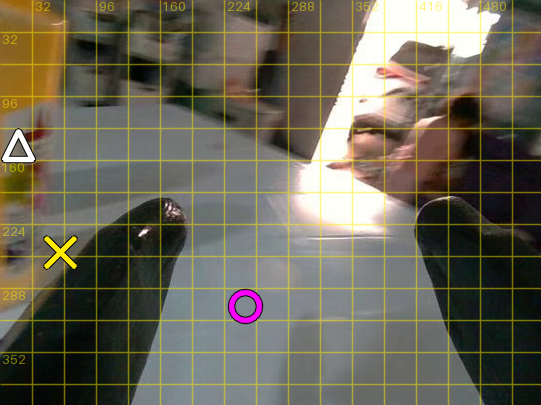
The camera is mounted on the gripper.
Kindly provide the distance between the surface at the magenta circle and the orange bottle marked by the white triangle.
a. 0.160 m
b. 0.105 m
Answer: a.
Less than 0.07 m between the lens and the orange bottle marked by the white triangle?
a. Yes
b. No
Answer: b.
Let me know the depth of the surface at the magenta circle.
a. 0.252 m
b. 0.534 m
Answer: a.
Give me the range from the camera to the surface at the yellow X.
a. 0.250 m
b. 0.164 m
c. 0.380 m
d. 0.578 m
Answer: a.
